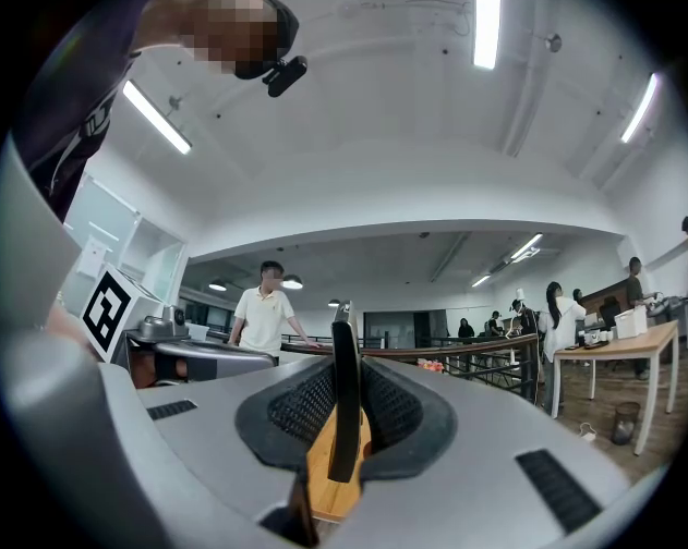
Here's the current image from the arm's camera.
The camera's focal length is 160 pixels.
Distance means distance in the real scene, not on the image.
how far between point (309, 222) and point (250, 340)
148cm.

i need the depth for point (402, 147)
208cm.

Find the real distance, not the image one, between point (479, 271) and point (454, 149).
497cm.

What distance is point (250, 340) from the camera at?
141cm.

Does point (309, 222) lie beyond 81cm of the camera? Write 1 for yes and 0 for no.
1

